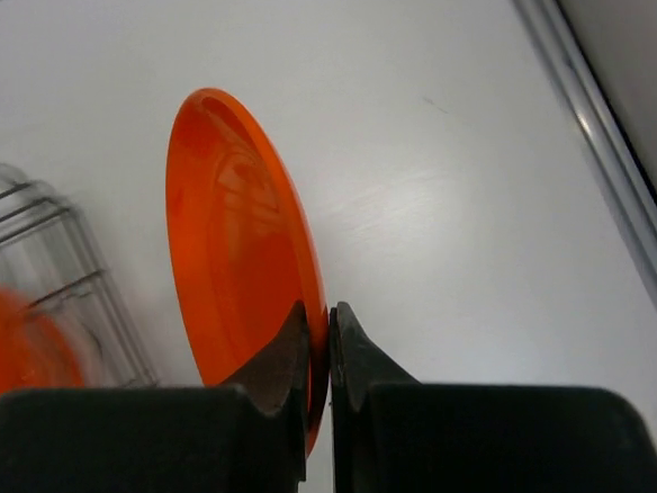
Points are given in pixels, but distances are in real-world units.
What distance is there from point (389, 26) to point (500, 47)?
100 millimetres

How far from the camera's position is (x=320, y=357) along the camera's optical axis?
4.55 inches

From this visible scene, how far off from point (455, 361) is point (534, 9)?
322mm

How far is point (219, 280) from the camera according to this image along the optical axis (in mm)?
201

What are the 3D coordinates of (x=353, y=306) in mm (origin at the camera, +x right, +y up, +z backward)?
(22, -52, -385)

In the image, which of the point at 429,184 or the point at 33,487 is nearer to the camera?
the point at 33,487

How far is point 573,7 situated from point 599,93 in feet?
0.278

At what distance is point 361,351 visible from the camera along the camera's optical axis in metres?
0.099

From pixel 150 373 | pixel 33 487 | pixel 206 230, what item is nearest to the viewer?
pixel 33 487

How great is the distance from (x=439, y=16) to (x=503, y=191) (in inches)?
6.53

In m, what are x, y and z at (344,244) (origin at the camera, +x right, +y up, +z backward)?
(0.014, 0.002, -0.386)

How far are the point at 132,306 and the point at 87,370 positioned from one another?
0.215ft

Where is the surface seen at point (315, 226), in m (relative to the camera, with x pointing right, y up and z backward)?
(-0.011, 0.017, -0.386)

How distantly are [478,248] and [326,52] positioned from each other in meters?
0.218

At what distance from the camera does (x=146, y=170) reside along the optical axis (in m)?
0.386

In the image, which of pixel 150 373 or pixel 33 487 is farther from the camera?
pixel 150 373

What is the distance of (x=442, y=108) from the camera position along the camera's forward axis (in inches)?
15.28

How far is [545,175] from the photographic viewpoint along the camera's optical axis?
0.387m

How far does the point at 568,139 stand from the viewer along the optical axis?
1.273 feet

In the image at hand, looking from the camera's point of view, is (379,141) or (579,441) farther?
(379,141)

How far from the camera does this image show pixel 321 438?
386 millimetres

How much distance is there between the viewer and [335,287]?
1.264 ft

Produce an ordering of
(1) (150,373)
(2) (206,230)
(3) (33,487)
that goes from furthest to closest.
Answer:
1. (1) (150,373)
2. (2) (206,230)
3. (3) (33,487)
